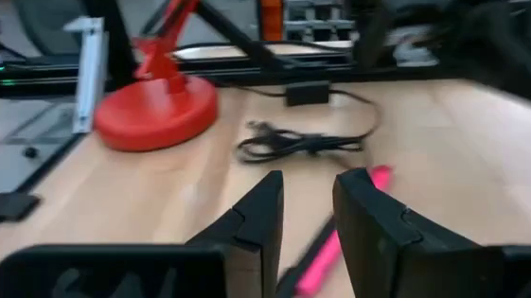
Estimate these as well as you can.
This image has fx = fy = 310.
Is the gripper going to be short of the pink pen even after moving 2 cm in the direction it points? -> Yes
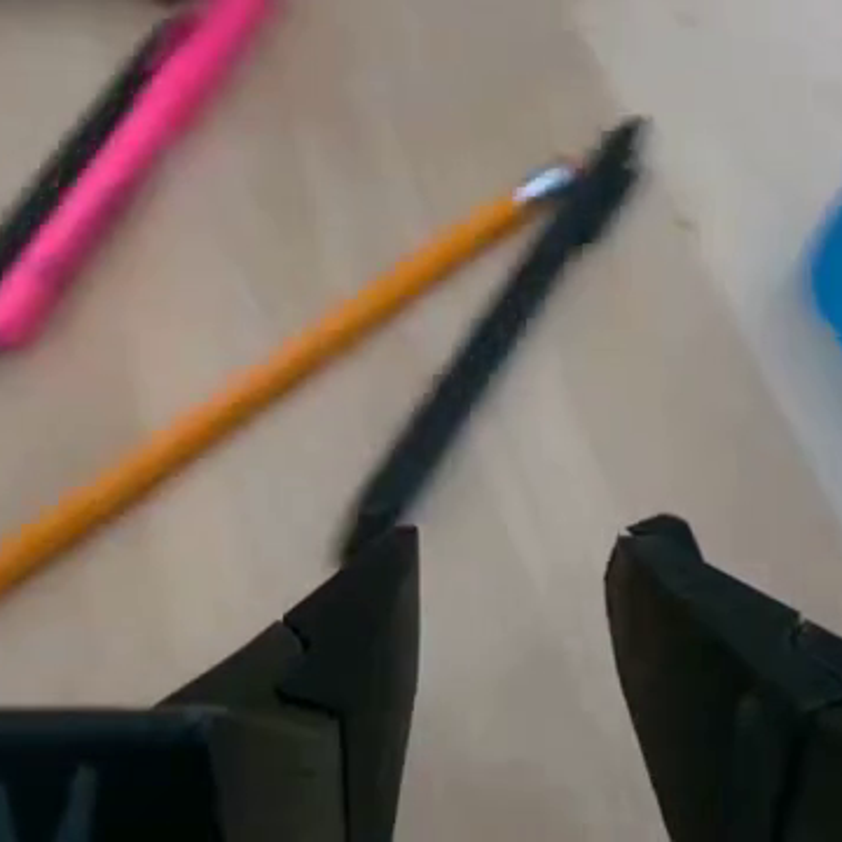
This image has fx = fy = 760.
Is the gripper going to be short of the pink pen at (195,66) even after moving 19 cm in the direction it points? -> No
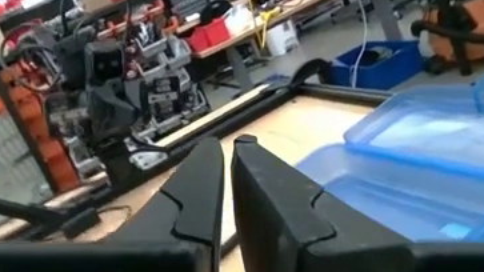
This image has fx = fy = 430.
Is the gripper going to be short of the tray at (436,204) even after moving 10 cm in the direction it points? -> Yes
